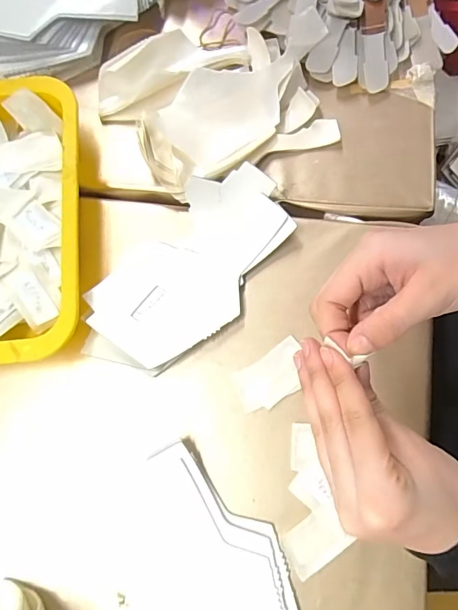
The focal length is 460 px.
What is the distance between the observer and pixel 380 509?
210mm

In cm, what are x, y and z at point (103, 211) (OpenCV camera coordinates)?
(-11.7, -9.0, 44.4)

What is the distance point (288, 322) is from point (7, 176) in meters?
0.287

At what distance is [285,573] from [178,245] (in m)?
0.276

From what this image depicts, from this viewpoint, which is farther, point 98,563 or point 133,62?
point 133,62

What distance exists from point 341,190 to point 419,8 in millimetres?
218

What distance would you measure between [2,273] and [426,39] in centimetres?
46.0

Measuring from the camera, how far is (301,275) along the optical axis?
40.5 cm

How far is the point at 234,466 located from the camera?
373 mm

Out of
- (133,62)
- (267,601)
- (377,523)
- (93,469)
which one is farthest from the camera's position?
(133,62)

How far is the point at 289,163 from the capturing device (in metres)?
0.426

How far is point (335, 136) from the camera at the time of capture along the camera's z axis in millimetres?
422

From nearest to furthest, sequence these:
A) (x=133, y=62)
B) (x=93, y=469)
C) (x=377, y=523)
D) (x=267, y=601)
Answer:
(x=377, y=523), (x=267, y=601), (x=93, y=469), (x=133, y=62)

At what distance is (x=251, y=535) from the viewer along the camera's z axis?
356 mm

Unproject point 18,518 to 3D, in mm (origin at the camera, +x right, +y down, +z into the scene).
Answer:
(-163, 167, 382)

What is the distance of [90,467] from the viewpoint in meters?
0.390

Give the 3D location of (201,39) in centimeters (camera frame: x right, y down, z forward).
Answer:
(-2.6, -27.6, 47.0)

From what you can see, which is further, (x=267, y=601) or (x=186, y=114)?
(x=186, y=114)

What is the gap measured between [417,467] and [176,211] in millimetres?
305

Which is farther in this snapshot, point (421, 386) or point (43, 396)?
point (43, 396)

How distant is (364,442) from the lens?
224 millimetres

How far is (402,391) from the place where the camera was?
372 mm

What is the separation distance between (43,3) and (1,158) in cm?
15.2
